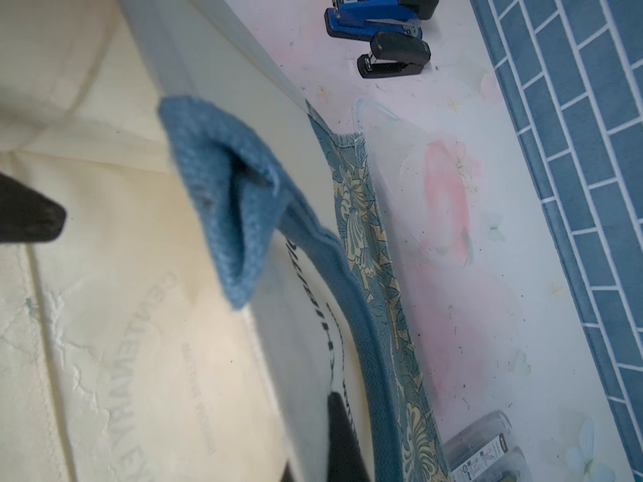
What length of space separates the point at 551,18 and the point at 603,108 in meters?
0.167

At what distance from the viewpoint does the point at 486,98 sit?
494mm

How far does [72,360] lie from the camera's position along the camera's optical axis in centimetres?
22.0

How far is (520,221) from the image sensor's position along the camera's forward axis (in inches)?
18.43

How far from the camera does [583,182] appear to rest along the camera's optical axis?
0.460 metres

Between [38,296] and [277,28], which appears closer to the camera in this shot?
[38,296]

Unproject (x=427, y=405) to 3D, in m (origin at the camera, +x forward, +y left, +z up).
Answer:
(0.344, -0.135, -0.197)

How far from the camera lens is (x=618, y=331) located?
0.449 meters

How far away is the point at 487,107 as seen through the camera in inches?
19.35

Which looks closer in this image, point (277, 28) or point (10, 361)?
point (10, 361)

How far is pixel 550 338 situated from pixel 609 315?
0.113 meters

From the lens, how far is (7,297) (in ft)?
0.690

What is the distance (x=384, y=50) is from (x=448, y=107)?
0.524 feet

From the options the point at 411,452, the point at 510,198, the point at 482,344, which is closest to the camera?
the point at 411,452

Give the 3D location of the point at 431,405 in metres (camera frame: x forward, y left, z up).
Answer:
(0.355, -0.145, -0.203)

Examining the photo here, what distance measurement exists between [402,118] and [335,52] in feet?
0.437

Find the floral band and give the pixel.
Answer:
(369, 250)

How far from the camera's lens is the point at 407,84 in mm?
437
